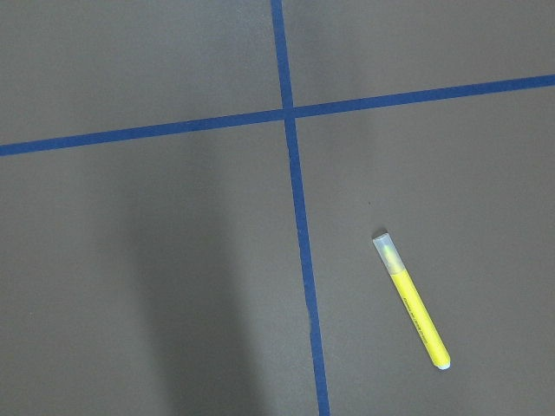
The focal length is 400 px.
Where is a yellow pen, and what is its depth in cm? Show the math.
Position in the image: (411, 300)
Endpoints: (379, 234), (446, 369)
Apparent size = √((446 - 379)² + (369 - 234)²) = 151 px
Physical size ≈ 13.7 cm
Depth = focal length × physical size / apparent size = 400 × 13.7 / 151 = 36.3 cm
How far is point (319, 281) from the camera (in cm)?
37.4
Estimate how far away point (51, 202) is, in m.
0.377
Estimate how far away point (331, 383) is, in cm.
37.7
